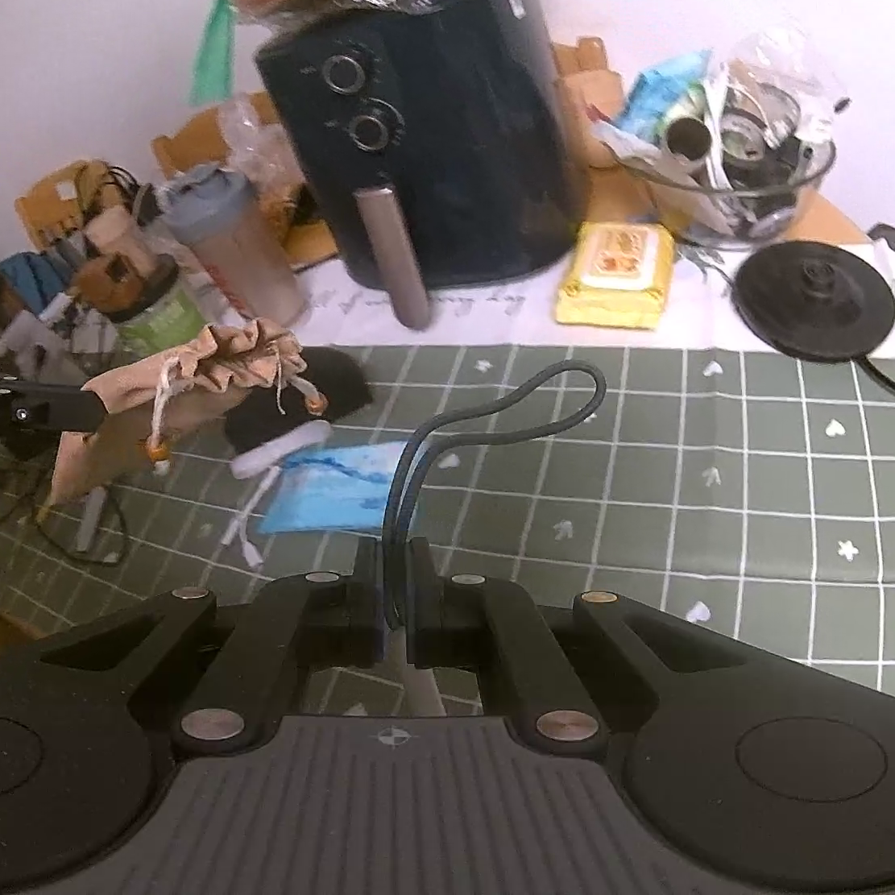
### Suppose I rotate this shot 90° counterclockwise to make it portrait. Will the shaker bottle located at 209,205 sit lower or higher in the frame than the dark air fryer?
Lower.

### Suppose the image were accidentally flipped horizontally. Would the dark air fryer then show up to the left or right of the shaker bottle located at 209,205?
Left.

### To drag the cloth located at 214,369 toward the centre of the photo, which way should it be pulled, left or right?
Right.

